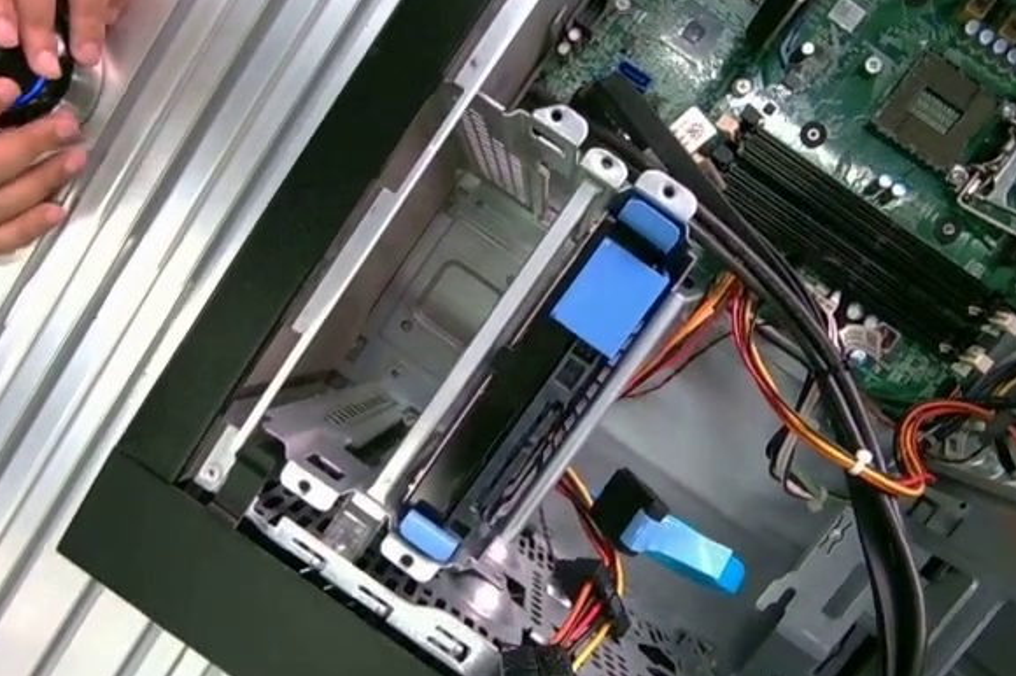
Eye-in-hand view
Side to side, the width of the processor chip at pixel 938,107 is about 40 mm.
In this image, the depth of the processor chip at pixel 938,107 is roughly 306 mm.
